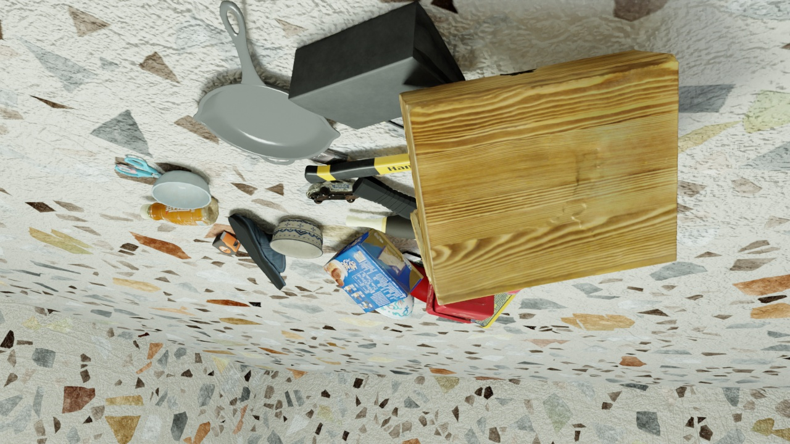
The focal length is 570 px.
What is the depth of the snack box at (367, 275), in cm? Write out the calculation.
Edges: (347, 245), (399, 300)
Actual span ≈ 17.0 cm
Span in the image = √((399 - 347)² + (300 - 245)²) = 76 px
Distance = focal length × actual span / span in the image = 570 × 17.0 / 76 = 127.5 cm
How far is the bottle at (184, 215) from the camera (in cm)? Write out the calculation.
Edges: (140, 214), (218, 208)
Actual span ≈ 16.2 cm
Span in the image = √((218 - 140)² + (214 - 208)²) = 78 px
Distance = focal length × actual span / span in the image = 570 × 16.2 / 78 = 118.4 cm
